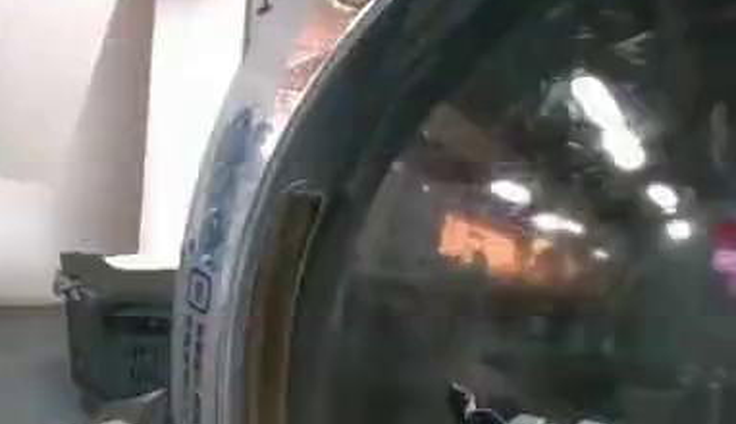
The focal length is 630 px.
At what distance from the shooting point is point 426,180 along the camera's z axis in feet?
1.093

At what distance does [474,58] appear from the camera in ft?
0.944

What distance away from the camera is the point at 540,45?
0.288 metres

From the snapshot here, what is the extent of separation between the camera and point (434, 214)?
33.7 cm

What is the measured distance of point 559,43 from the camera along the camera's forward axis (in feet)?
0.951
